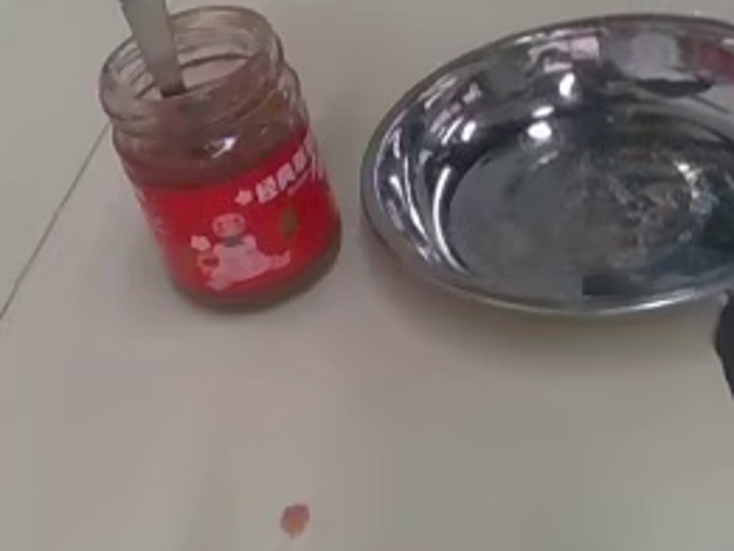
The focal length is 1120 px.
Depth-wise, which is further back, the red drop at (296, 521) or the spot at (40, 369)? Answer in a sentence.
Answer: Between the spot at (40, 369) and the red drop at (296, 521), the one that lies farther from the camera is the spot at (40, 369).
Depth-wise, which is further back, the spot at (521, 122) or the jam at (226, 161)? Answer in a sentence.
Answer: Between the jam at (226, 161) and the spot at (521, 122), the one that lies farther from the camera is the spot at (521, 122).
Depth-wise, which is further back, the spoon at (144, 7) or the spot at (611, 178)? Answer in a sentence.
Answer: Between the spot at (611, 178) and the spoon at (144, 7), the one that lies farther from the camera is the spot at (611, 178).
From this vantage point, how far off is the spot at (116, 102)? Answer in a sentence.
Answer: Along the camera's viewing axis, the spot at (116, 102) is 30.7 cm out.
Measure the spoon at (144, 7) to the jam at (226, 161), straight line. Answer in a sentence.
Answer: Measured point to point, the spoon at (144, 7) and the jam at (226, 161) are 4.8 cm apart.
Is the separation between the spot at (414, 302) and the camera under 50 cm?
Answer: yes
